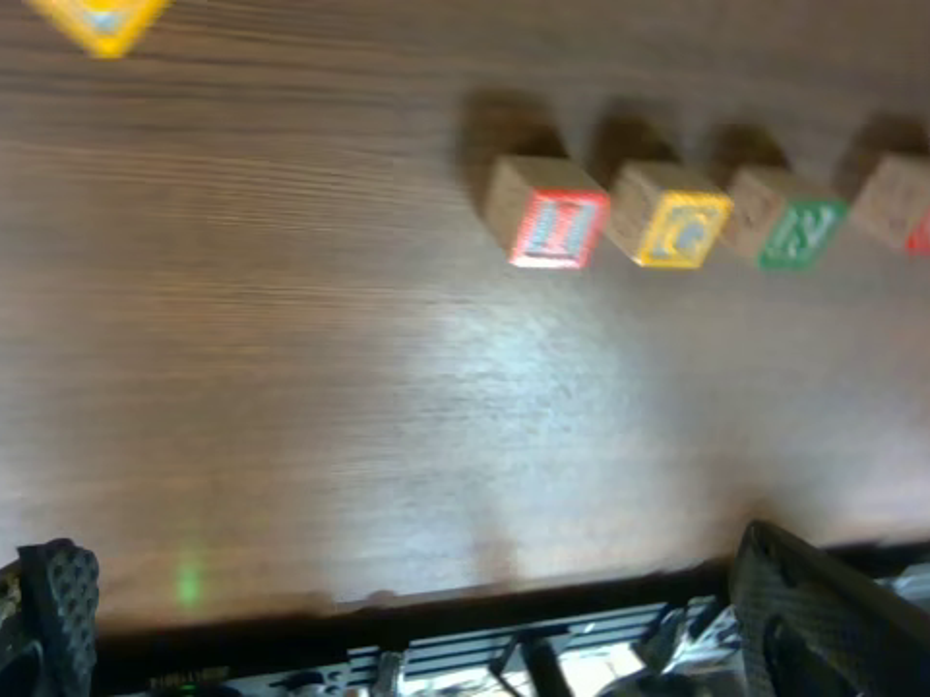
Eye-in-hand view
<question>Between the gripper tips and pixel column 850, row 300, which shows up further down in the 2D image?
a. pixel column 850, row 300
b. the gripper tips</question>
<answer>b. the gripper tips</answer>
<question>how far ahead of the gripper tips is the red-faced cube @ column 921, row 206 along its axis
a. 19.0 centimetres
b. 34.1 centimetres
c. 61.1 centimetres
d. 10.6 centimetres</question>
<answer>a. 19.0 centimetres</answer>
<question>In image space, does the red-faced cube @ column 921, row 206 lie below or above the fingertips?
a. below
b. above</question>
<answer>b. above</answer>
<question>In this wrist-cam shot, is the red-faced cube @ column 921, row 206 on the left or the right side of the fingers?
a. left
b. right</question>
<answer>b. right</answer>
